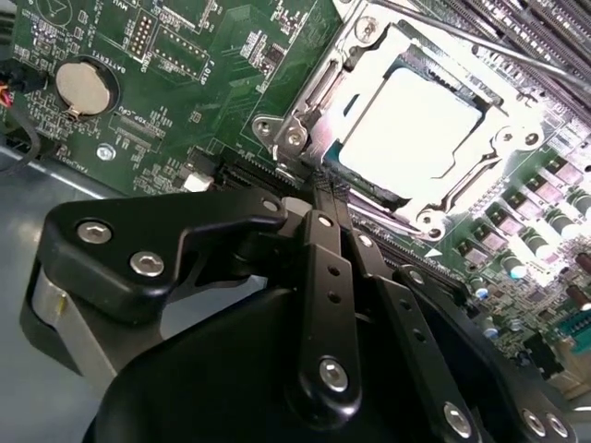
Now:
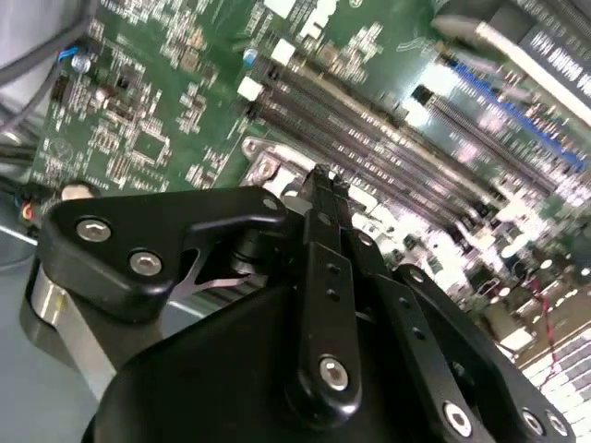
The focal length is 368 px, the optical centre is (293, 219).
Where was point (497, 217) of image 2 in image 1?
out of view
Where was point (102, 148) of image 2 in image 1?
[116, 0]
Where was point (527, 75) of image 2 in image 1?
out of view
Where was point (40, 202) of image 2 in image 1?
[23, 87]
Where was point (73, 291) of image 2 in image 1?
on the gripper
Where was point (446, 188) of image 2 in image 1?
out of view
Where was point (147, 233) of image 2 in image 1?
on the gripper
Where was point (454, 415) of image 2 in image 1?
on the gripper
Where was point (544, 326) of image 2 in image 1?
out of view
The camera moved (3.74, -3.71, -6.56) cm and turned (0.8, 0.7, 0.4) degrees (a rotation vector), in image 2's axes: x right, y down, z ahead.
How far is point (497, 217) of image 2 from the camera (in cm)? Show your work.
Match in image 1: out of view, so can't triangulate
Depth by eye ≈ 19.4 cm
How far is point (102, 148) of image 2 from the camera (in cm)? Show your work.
Match in image 1: (116, 0)
Lens distortion: small
Without the rotation = (116, 0) rotated by (-0.8, -0.7, -0.4) degrees = (110, 7)
Disparity in y = 7 - 148 = -141 px
Pixels from centre = 7 - 219 = -212 px
Depth = (focal length × move down - pixels from centre × move ahead) / disparity = (368 × (-3.71) - (-212) × (-6.56)) / (-141) = (-1365.28 - 1390.72) / (-141) = -2756 / (-141) = 19.5 cm
